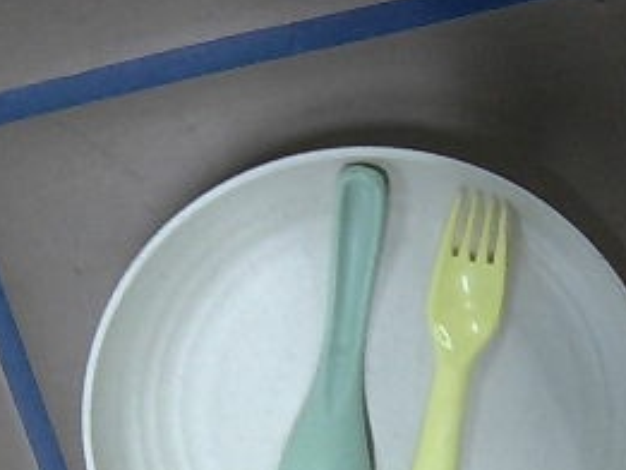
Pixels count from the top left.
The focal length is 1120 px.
The camera sees point 459,466 at a depth of 16 inches.
Relative to the camera, point 97,358 sits at a depth of 15 inches.
The depth at point 416,159 is 14 inches.
The z-distance from the camera to point 22,418 is 17 inches.
The estimated depth of point 591,298 from the camera is 15 inches.
From where the picture was taken, point 317,442 is about 16 inches away.
Relative to the camera, point 449,231 sits at a depth of 15 inches.
